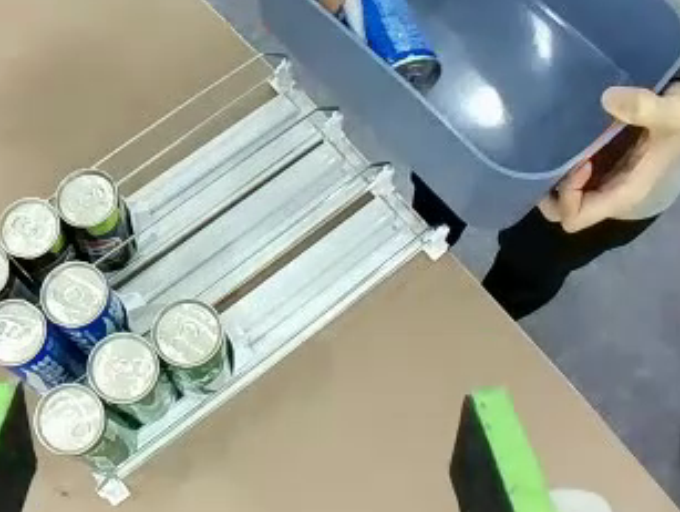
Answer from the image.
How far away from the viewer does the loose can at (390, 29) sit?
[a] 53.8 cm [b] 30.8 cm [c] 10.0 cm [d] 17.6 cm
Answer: a
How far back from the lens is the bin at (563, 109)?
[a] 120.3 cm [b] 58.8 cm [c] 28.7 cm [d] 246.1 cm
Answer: b
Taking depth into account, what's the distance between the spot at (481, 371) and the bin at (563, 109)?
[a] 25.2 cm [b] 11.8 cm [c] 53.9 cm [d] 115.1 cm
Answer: a
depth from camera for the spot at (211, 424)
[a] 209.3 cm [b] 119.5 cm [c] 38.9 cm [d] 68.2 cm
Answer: d
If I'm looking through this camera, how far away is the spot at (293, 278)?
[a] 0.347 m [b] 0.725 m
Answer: b
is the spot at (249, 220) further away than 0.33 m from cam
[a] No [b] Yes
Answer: b
